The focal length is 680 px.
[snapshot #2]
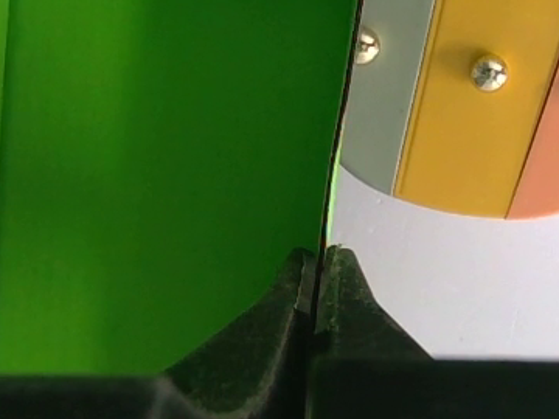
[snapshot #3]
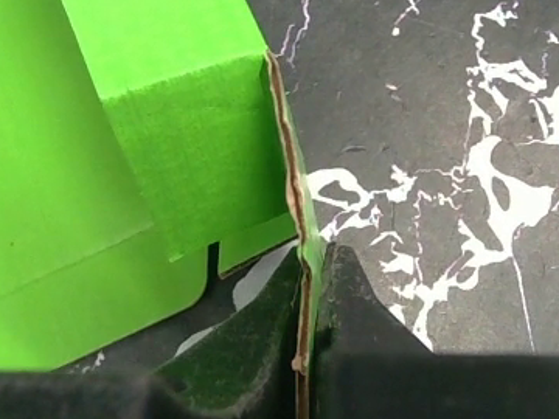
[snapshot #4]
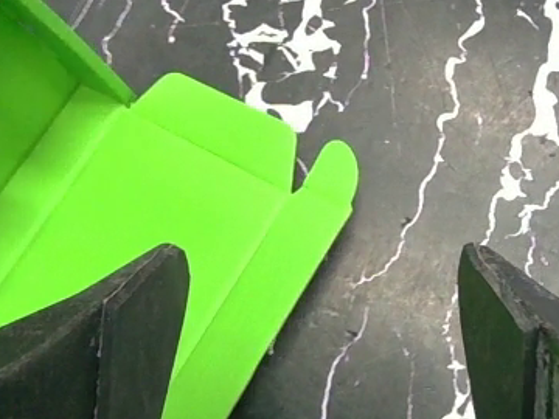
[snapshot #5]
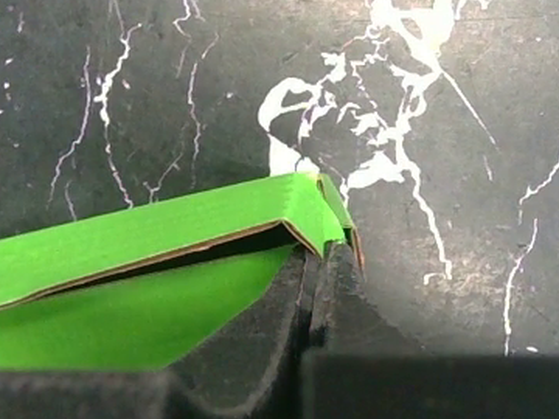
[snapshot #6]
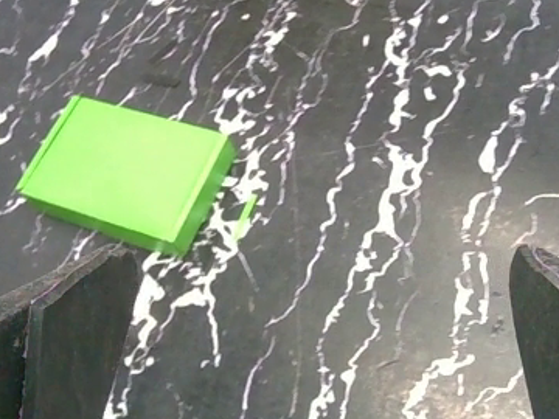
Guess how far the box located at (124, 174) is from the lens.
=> 18.1 inches
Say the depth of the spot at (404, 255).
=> 16.2 inches
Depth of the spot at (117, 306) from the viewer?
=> 5.6 inches
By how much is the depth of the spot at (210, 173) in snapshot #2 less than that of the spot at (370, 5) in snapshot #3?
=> 1.6 inches
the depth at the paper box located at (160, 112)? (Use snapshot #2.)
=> 6.1 inches
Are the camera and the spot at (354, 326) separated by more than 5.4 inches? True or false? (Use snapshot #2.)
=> false
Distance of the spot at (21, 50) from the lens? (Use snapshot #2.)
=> 6.2 inches
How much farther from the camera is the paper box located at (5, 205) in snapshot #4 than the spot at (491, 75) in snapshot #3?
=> 2.8 inches
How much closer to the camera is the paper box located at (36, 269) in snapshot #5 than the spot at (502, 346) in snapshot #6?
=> 9.1 inches
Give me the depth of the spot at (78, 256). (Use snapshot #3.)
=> 6.8 inches
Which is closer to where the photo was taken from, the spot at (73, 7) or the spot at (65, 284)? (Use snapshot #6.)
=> the spot at (65, 284)
